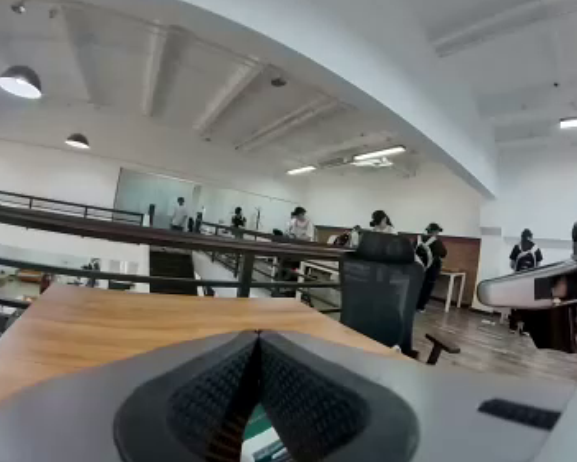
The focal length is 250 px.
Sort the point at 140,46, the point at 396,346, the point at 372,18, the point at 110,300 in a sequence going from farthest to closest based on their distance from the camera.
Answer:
the point at 140,46
the point at 372,18
the point at 396,346
the point at 110,300

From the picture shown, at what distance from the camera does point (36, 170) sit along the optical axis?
388.8 cm

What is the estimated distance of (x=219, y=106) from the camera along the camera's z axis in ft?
14.947

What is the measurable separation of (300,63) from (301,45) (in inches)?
4.47

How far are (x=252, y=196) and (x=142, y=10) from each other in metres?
5.065

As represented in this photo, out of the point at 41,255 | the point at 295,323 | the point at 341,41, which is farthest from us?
the point at 41,255

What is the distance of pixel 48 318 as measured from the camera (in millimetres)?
432

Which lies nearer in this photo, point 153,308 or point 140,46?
point 153,308

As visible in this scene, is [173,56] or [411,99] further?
[173,56]

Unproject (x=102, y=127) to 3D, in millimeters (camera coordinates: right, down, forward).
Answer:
(-4289, -2403, 4517)

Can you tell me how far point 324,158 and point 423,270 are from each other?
506.7 centimetres

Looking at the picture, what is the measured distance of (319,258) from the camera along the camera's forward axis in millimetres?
1544

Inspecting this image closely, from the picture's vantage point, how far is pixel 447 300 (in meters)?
4.368

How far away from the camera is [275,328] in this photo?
776 mm

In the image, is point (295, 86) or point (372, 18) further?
point (295, 86)

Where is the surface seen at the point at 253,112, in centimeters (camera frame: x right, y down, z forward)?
(-71.2, -258.1, 499.5)

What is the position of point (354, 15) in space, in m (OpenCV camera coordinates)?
(0.603, -1.763, 1.632)

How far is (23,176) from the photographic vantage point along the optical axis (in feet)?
12.200

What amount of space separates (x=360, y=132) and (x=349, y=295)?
4.535 m

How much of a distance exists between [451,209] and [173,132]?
6.592 m

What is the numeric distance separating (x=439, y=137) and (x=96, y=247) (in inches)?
255.69

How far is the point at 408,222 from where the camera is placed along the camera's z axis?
214.95 inches

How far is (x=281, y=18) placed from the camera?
4.003 feet
